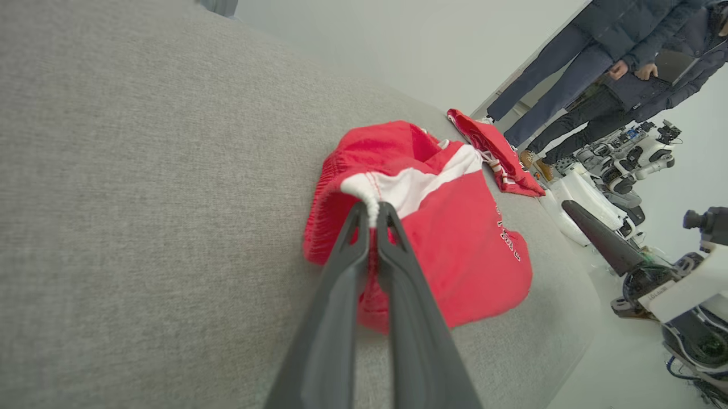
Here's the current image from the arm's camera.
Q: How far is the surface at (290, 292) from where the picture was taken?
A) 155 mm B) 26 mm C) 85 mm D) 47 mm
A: A
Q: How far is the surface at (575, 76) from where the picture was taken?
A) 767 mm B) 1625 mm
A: B
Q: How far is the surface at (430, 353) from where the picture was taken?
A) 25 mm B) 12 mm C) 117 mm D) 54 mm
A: D
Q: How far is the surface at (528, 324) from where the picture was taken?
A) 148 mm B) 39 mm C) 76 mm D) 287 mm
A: D
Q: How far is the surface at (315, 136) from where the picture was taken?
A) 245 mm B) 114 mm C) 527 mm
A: A
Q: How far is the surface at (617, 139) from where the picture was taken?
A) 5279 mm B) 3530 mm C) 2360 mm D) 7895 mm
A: C
